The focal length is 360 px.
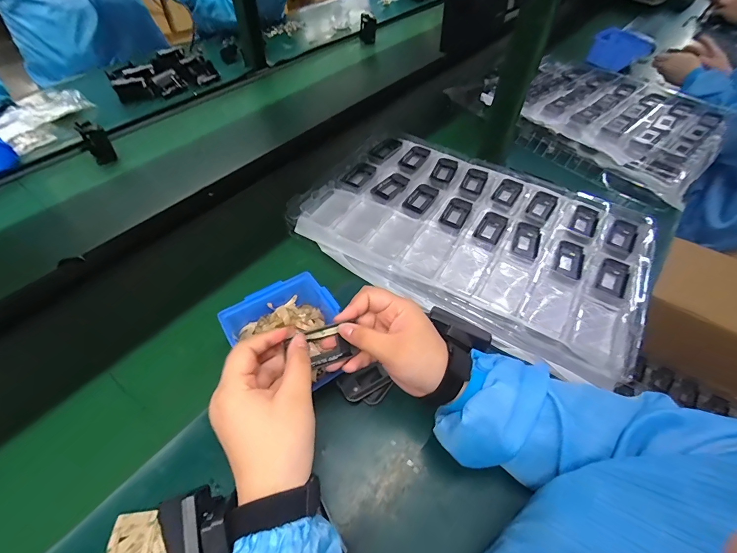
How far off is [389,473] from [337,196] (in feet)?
1.358

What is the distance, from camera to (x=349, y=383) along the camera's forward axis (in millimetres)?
422

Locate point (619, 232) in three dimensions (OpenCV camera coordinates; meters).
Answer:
(0.391, -0.069, 0.557)

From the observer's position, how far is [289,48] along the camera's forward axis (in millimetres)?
1080

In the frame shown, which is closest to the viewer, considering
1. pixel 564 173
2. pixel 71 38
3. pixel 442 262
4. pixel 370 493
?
pixel 370 493

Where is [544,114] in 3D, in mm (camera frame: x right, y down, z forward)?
(355, -327, 721)

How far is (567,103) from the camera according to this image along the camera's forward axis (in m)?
0.751

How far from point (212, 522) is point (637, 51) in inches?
54.00

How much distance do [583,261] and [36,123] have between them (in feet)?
3.510

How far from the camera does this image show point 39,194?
64.0 cm

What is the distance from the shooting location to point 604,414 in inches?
13.71

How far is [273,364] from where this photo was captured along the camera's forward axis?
0.330 meters

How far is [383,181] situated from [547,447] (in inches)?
17.65

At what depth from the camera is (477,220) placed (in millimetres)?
568

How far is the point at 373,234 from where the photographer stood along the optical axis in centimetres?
53.5

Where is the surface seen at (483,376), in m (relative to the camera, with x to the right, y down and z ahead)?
(0.107, 0.094, 0.333)

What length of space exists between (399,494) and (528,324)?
24.7 centimetres

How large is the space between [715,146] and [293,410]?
0.854 m

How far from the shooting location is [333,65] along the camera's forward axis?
113.5cm

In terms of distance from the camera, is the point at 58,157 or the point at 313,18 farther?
the point at 313,18

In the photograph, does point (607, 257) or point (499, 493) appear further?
point (607, 257)

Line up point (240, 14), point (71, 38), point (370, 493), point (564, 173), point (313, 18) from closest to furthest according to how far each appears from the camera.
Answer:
point (370, 493) → point (564, 173) → point (240, 14) → point (71, 38) → point (313, 18)
